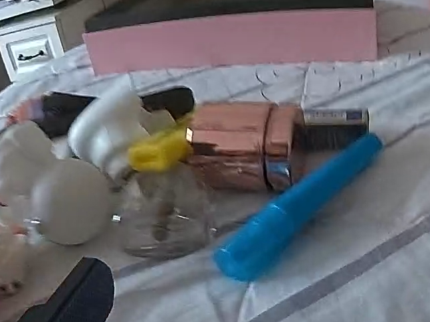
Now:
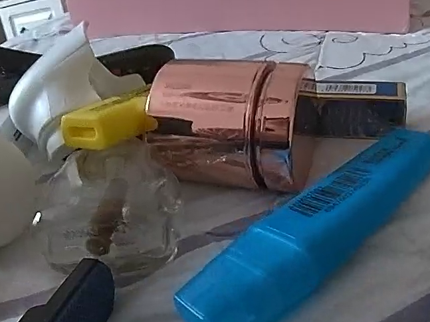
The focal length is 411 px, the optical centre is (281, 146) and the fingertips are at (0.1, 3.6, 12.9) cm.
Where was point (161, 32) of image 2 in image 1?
[170, 67]
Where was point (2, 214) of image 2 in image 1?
[90, 218]
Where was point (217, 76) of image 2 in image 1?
[236, 115]
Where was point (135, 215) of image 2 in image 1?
[184, 213]
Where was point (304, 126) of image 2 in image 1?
[297, 145]
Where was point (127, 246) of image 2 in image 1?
[180, 234]
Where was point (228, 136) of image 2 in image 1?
[245, 155]
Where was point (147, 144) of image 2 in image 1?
[188, 164]
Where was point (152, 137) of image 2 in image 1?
[192, 159]
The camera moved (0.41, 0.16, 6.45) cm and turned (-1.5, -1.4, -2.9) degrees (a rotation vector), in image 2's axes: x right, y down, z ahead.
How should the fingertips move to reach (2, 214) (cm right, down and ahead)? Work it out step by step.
Same point in image 1: (90, 218)
Lens distortion: too large to triangulate
Depth by eye ~ 11.5 cm
Right of the camera ~ -9.5 cm
Down from the camera ~ 2.3 cm
Offset = (right, down, depth) - fingertips = (-9.5, 2.3, 11.5) - (0.1, 3.6, 12.9) = (-9.6, -1.3, -1.4) cm
Between the fingers? no
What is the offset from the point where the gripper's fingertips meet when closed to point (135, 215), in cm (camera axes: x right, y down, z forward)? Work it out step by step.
Same point in image 1: (184, 213)
Lens distortion: large, but it mostly cancels out here
Corrected for the turn = (184, 213) rotated by (1.5, 1.4, 2.9) degrees = (192, 197)
Disparity in x = 192 - 135 = 57 px
Pixels from centre = 192 - 281 = -89 px
Depth = (focal length * move right - pixels from centre * move ahead) / disparity = (411 * 0.41 - (-89) * 6.45) / 57 = (168.51 - (-574.05)) / 57 = 742.56 / 57 = 13.0 cm
Right of the camera ~ -4.9 cm
Down from the camera ~ 2.3 cm
Offset = (right, down, depth) - fingertips = (-4.9, 2.3, 13.0) - (0.1, 3.6, 12.9) = (-5.0, -1.3, 0.1) cm
Between the fingers? maybe
